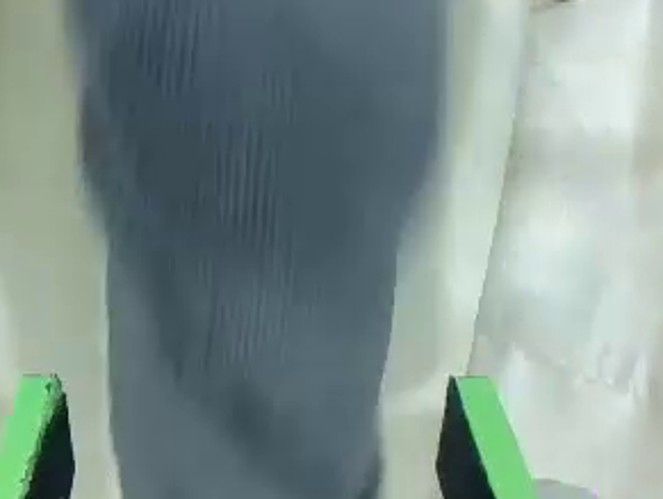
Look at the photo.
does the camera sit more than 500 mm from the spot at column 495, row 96 no
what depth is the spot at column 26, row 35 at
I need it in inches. Estimated at 9.3 in.
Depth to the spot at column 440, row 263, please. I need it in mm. It's roughly 291 mm from the lens.
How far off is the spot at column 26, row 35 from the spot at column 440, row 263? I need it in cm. The distance is about 16.0 cm.
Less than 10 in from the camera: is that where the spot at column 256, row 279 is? yes
